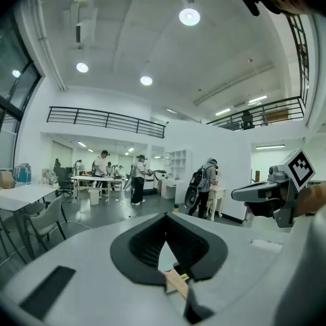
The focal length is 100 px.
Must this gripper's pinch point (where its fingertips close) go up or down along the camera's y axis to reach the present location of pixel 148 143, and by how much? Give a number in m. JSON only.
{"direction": "up", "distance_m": 1.076}

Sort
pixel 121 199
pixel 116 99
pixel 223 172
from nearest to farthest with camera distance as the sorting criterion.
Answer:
pixel 223 172 < pixel 121 199 < pixel 116 99

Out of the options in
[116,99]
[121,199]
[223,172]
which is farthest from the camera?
[116,99]

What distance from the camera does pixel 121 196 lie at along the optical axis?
355.3cm

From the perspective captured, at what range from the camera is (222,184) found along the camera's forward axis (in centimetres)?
231.5

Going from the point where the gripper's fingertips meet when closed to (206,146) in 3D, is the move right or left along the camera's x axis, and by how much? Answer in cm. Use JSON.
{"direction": "right", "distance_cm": 137.6}

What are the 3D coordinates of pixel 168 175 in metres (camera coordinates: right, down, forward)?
(0.253, 0.527, 4.040)

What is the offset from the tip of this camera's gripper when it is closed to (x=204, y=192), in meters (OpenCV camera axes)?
(0.923, 0.623, 1.933)

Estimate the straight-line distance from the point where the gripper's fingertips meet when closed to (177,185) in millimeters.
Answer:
3161

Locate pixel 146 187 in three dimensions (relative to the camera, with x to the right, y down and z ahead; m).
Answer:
(-0.738, 1.068, 4.099)

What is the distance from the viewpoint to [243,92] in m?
3.985

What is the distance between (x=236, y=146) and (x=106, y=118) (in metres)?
5.441

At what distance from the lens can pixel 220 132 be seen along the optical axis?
248.2 cm

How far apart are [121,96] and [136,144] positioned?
2.899 metres

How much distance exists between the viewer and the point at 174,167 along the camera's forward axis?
3943 millimetres

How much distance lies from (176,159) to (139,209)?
229.7cm

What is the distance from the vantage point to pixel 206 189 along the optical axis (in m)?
2.017

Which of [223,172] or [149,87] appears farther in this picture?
[149,87]

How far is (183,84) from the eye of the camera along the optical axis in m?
4.783

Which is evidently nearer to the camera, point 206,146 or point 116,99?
point 206,146

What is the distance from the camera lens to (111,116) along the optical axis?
429.8 cm

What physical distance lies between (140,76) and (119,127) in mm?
3125

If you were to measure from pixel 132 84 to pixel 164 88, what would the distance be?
192.7 centimetres

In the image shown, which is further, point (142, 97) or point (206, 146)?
point (142, 97)

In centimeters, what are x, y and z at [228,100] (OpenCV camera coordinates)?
(433.4, -423.9, 504.1)

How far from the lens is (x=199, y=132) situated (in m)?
3.160

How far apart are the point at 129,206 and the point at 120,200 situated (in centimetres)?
66.2
